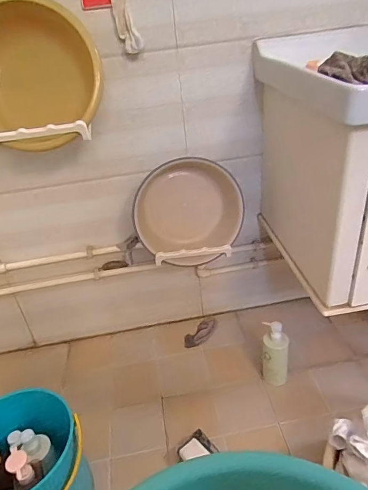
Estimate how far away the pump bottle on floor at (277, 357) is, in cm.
109.0
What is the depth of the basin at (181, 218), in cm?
103.0
